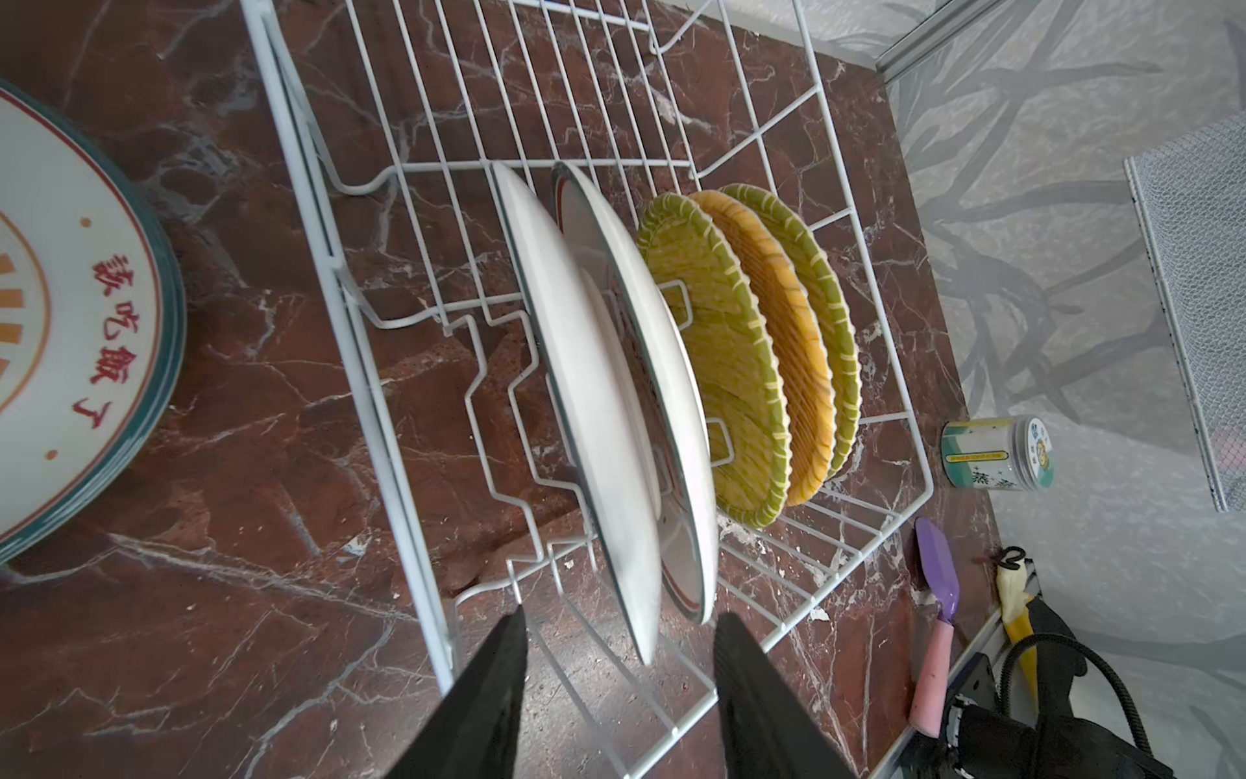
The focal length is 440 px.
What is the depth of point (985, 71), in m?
0.597
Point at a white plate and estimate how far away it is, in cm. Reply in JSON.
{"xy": [664, 407], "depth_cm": 11.9}
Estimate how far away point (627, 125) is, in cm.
36.5
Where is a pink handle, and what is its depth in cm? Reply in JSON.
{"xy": [932, 683], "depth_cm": 44.4}
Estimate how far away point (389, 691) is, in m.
0.229
